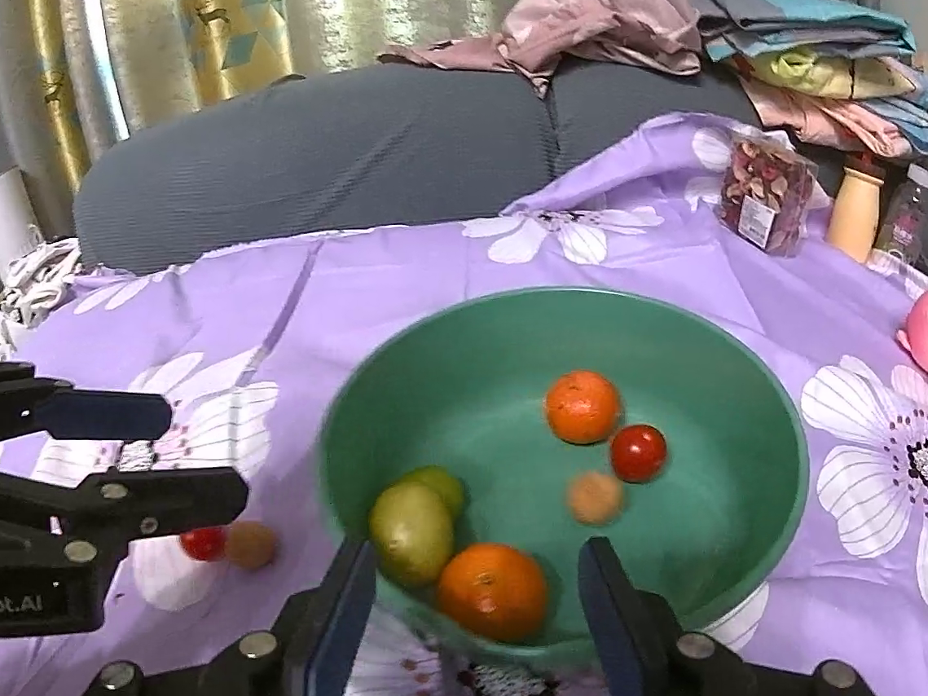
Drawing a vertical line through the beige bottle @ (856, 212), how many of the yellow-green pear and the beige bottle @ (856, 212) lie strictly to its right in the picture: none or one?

none

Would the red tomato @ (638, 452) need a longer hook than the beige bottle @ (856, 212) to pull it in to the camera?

no

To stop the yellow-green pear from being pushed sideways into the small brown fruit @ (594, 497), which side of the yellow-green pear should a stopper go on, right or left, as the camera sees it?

right

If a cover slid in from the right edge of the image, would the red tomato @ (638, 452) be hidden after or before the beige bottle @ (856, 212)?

after

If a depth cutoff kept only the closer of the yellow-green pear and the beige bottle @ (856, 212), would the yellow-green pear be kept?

yes

